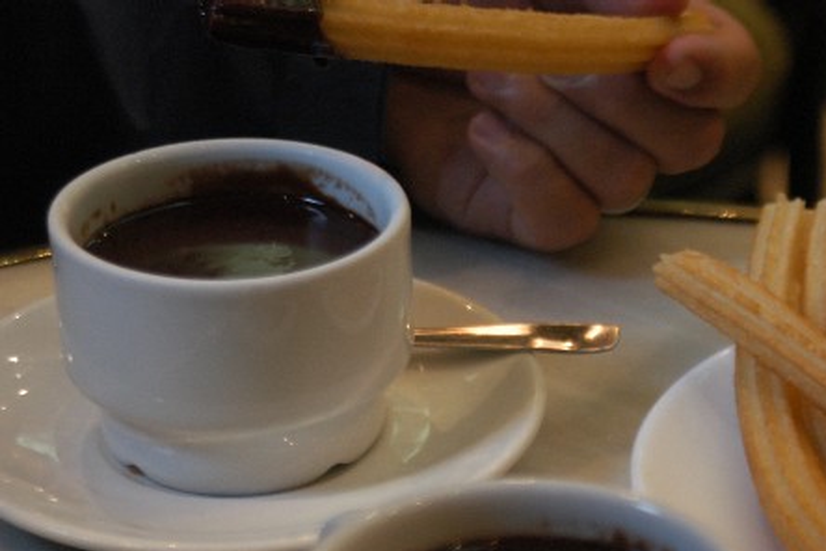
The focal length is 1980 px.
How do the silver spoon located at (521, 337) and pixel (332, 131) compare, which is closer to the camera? silver spoon located at (521, 337)
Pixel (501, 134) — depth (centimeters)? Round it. 58
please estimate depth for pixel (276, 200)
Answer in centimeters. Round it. 49
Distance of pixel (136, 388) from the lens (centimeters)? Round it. 43
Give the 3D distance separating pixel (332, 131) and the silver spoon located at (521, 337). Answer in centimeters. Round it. 17
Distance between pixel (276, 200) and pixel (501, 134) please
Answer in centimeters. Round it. 11
